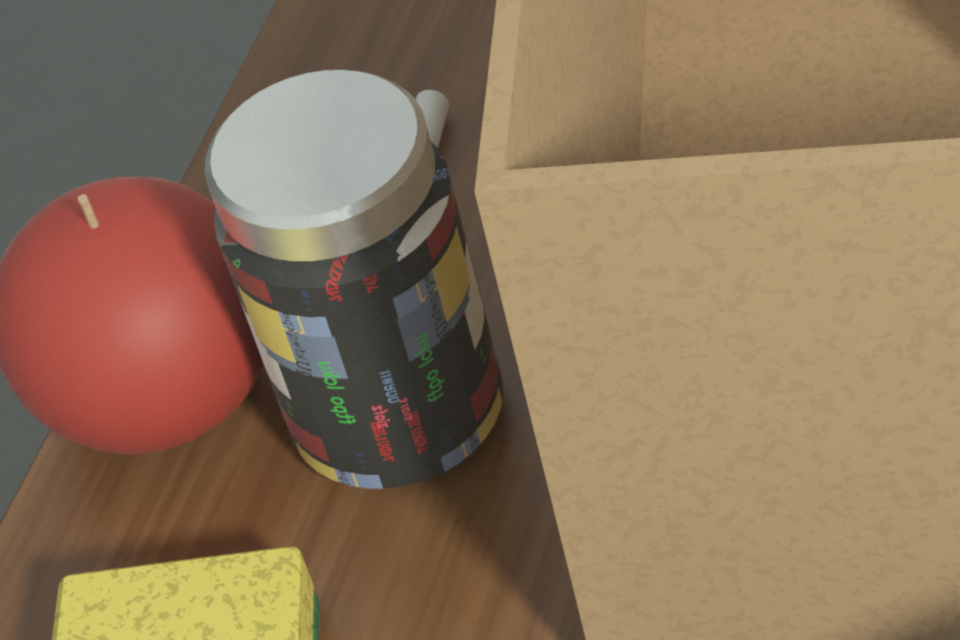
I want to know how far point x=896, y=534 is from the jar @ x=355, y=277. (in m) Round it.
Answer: 0.14 m
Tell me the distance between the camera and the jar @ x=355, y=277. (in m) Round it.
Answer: 0.54 m
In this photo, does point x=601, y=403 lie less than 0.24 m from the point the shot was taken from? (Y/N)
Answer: N
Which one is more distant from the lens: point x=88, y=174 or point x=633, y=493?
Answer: Point x=88, y=174
